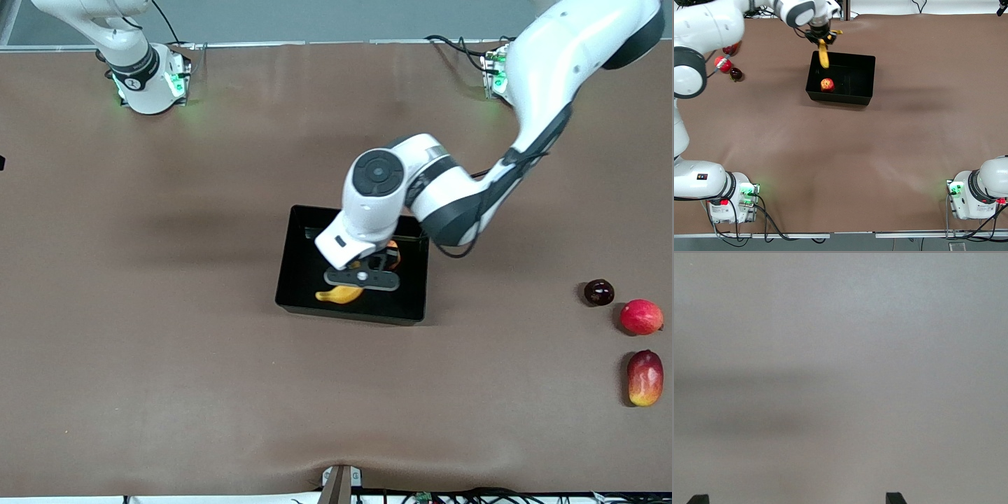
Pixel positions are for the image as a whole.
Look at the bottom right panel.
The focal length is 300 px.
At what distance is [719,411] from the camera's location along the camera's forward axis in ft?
2.026

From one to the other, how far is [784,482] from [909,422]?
0.301 metres

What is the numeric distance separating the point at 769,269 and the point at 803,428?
1.069 ft

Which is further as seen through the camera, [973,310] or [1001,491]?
[1001,491]

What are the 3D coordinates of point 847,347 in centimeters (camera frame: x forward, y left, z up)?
(60.1, -1.1, 6.1)

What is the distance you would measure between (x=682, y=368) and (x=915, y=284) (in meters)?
0.497

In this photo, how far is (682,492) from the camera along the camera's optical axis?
25.55 inches

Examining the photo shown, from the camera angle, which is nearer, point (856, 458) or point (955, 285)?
point (955, 285)

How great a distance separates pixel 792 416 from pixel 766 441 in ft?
0.266

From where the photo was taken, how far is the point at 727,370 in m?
0.603

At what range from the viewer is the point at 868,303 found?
58.7 centimetres

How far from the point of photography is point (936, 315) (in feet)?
1.948

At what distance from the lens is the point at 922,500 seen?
0.661 m

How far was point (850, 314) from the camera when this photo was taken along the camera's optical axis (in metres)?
0.590

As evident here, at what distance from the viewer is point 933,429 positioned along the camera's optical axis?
2.077ft

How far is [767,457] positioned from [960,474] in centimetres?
42.0

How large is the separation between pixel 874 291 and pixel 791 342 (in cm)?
18.9

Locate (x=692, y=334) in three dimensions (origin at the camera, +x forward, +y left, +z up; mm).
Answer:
(589, 304, 90)

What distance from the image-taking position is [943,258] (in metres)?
0.576

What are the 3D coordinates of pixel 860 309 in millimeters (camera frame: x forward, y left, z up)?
(589, -38, 133)

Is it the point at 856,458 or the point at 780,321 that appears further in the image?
the point at 856,458
